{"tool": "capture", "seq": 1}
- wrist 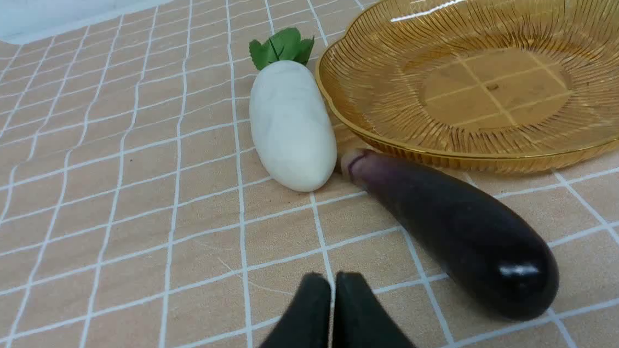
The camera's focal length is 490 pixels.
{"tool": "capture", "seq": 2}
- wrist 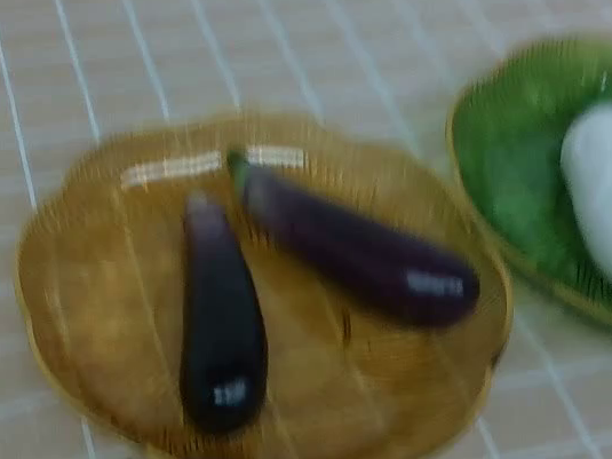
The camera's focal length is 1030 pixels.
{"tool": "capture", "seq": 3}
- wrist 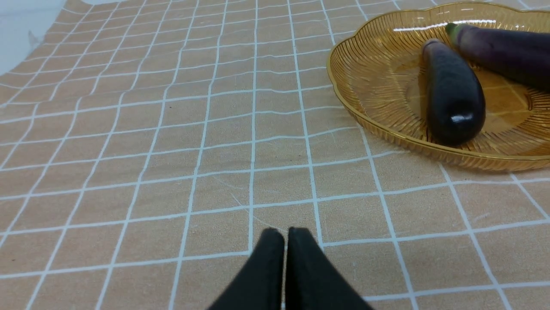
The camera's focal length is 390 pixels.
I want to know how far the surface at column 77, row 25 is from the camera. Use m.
0.607 m
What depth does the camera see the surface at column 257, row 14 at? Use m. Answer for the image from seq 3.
0.553 m
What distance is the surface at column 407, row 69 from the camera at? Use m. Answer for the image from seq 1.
0.402 m
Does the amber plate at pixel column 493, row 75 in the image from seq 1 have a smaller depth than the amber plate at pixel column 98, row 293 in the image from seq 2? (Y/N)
Y
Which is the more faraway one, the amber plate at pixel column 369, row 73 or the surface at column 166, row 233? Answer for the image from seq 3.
The amber plate at pixel column 369, row 73
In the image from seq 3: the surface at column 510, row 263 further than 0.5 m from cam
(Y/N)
N
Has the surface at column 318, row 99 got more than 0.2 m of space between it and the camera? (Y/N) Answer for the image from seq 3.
Y
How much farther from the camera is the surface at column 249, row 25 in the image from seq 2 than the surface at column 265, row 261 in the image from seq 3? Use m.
0.640 m
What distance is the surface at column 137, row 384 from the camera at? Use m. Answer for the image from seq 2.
0.506 m
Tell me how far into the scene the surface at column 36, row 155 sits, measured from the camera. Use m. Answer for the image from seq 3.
0.368 m
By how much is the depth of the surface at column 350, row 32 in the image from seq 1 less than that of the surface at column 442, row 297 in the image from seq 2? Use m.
0.116 m
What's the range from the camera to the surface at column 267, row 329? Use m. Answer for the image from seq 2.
0.542 m
